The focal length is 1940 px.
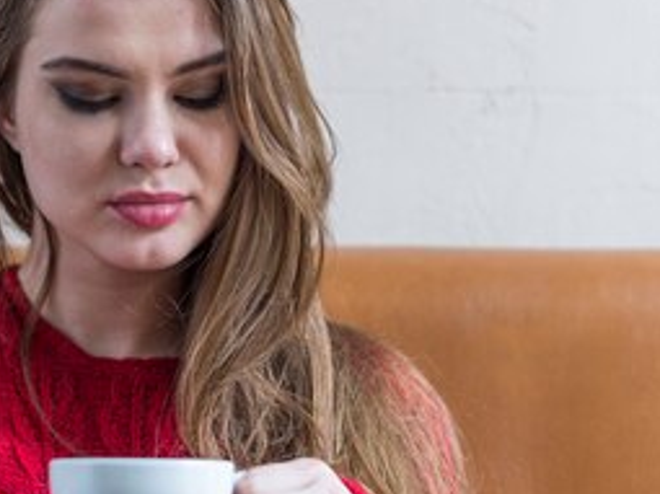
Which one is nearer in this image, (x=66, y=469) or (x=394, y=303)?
(x=66, y=469)

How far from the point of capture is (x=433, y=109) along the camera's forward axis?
1745mm

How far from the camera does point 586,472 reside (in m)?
1.49

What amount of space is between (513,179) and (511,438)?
0.32 m

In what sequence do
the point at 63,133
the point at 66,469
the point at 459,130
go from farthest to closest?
the point at 459,130, the point at 63,133, the point at 66,469

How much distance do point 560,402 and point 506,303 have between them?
9cm

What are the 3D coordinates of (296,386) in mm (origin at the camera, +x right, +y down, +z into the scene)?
(-26, 106, 1472)

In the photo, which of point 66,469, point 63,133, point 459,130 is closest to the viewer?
point 66,469

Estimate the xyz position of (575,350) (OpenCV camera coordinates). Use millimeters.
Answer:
(189, 80, 1503)

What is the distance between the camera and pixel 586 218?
1.75m

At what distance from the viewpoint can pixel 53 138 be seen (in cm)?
140

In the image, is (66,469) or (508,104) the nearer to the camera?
(66,469)

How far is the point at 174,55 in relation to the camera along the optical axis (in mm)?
1381

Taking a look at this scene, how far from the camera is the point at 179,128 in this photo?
54.7 inches

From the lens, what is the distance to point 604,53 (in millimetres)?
1758

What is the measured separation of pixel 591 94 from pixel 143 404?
21.4 inches

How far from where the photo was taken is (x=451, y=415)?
4.94ft

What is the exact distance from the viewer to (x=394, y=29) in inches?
68.8

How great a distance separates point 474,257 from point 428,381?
4.4 inches

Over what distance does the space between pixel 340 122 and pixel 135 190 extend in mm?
393

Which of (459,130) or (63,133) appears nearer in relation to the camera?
(63,133)

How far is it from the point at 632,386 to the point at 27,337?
18.3 inches

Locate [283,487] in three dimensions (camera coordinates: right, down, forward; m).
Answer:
(-0.03, 0.15, 1.17)
